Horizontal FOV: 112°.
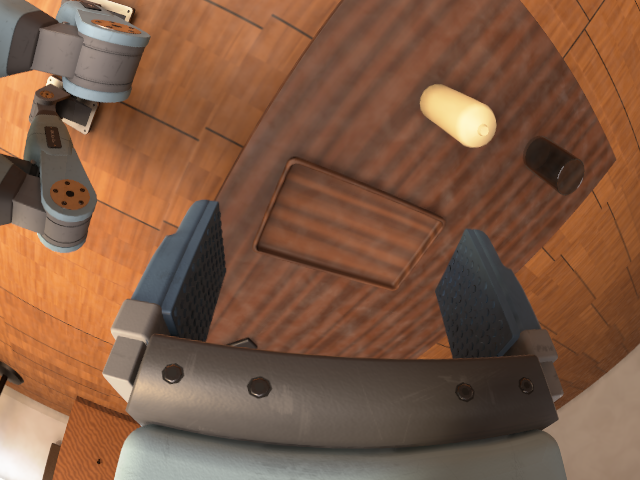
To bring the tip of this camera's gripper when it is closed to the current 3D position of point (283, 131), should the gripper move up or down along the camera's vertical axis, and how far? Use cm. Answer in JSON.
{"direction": "up", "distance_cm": 19.1}

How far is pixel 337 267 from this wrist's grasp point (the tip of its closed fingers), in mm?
602

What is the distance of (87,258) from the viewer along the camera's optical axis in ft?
3.780

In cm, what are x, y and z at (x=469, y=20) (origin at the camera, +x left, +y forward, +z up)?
(-25.8, 43.7, 37.9)

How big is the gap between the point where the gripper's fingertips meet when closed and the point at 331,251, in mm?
571

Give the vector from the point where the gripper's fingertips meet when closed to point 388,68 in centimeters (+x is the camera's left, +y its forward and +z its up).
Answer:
(-10.6, 35.7, 29.1)

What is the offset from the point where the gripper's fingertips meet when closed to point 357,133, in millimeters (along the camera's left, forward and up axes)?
(-58, 424, 192)

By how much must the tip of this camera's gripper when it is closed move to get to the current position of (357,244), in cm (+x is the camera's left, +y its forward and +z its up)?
(-7.2, 56.6, -0.5)

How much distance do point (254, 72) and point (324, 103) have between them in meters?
0.448

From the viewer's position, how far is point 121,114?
0.848m

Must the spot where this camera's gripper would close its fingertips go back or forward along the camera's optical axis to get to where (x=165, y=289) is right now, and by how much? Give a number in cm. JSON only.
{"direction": "back", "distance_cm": 5.0}

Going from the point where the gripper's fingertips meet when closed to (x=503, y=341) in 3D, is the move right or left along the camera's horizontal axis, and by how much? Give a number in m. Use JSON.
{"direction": "right", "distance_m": 0.048}

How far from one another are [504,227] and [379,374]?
78.5 centimetres

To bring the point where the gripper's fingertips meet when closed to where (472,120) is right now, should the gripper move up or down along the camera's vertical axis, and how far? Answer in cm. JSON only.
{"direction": "up", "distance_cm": 16.8}

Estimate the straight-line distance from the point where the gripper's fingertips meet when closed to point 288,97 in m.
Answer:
0.450

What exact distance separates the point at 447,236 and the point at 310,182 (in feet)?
1.124

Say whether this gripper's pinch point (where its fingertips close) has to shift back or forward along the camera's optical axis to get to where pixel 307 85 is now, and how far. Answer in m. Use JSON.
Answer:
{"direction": "forward", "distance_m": 0.366}

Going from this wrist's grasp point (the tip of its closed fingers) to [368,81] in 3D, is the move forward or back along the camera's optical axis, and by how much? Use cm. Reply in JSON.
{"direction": "forward", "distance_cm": 36.9}

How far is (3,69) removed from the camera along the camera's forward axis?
0.282 meters

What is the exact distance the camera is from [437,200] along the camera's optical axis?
65.2 cm
